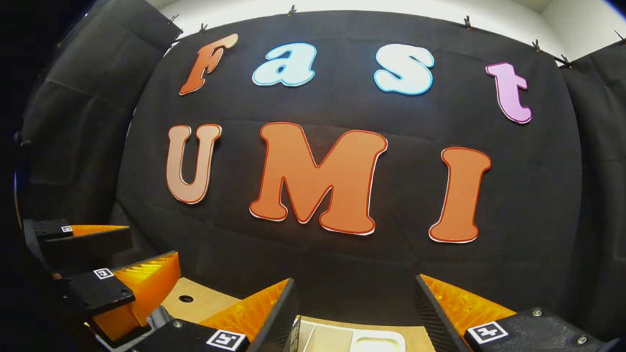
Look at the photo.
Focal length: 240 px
(1) What's the depth of pixel (507,131) in this frame?
A: 0.274 m B: 0.504 m
Solution: B
(2) Work out whether pixel (471,109) or pixel (256,44) is the more distant one.
A: pixel (256,44) B: pixel (471,109)
Solution: A
(3) dist pixel (331,141) to pixel (289,109)?
A: 0.175 m B: 0.104 m
Solution: A
(4) What's the depth to pixel (331,141)?
A: 0.133 m B: 1.315 m C: 0.613 m D: 0.286 m
Solution: C
(5) Tell me the distance from the camera to pixel (321,57).
A: 1.971 m B: 0.664 m C: 0.386 m D: 1.144 m
Solution: B
(6) I'd like the distance from the camera to pixel (344,187).
A: 0.597 m B: 0.354 m
Solution: A
(7) Does pixel (289,109) fall at a range of less than 1.3 m from the camera?
A: Yes B: No
Solution: A
